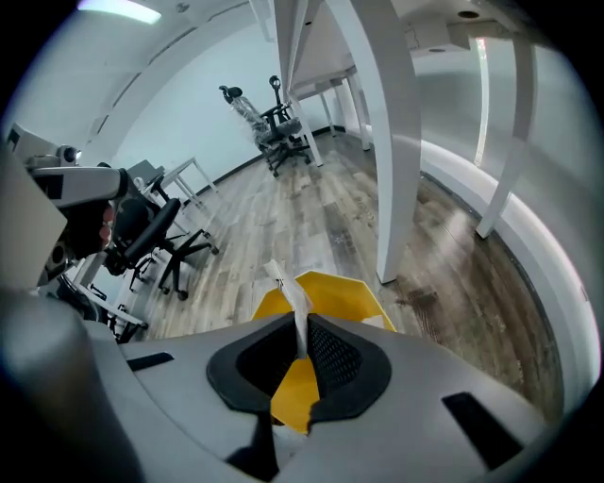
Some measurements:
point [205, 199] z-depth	239 cm
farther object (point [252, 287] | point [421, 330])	point [252, 287]
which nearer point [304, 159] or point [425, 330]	point [425, 330]
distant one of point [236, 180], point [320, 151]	point [236, 180]
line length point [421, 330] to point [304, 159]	181 cm
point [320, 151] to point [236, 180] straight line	151 cm
